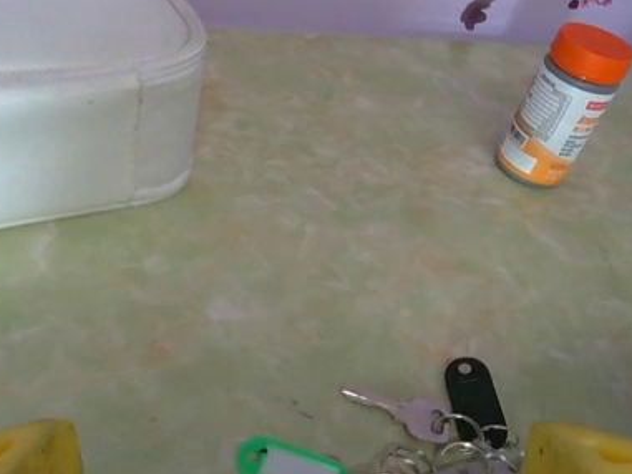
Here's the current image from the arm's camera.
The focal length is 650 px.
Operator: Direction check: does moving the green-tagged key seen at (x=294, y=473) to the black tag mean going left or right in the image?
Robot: right
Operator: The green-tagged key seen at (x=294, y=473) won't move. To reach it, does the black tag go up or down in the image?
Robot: down
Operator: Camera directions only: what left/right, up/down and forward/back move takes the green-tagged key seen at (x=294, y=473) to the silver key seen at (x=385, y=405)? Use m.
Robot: 0.043 m right, 0.017 m up, 0.037 m forward
